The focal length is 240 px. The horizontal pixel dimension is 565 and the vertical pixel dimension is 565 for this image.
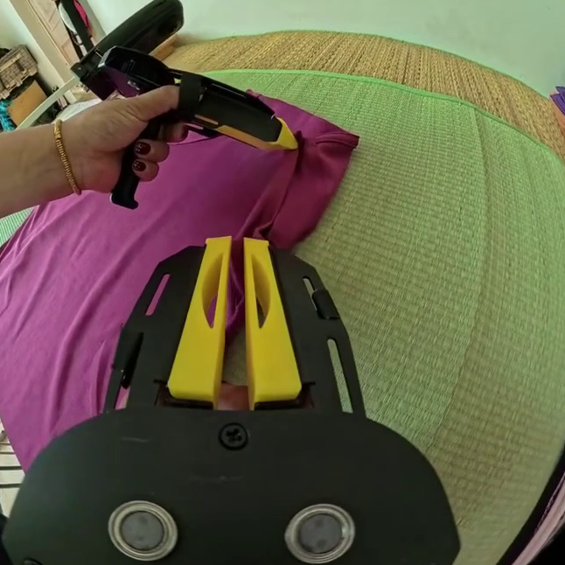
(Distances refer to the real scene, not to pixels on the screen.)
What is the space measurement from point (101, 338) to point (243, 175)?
0.21m

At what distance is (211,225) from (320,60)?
14.71 inches

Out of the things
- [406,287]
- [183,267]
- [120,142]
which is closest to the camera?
[183,267]

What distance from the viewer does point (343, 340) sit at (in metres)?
0.08

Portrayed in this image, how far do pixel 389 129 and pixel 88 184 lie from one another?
30.5 centimetres

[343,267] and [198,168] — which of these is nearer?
[343,267]

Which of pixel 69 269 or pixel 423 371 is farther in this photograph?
pixel 69 269

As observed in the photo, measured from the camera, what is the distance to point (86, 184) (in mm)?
129

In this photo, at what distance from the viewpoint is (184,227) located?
0.696 ft

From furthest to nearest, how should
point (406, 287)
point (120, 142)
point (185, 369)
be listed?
point (406, 287) > point (120, 142) > point (185, 369)

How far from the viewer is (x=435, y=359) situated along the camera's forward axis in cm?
15.0

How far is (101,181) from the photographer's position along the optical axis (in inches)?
5.36

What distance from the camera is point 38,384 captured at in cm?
15.5

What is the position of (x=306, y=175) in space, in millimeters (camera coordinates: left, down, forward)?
(-25, -96, 211)

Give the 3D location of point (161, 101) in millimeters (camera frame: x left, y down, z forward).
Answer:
(75, -118, 117)

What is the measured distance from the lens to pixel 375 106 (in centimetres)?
25.2

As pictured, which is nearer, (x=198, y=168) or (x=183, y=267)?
(x=183, y=267)

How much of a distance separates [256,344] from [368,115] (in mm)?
298

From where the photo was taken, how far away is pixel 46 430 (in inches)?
5.35

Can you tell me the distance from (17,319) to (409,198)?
460 mm

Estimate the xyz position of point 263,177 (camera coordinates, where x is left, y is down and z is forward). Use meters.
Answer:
(0.016, -0.102, 0.223)

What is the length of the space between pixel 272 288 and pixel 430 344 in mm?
130

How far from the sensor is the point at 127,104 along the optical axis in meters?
0.11
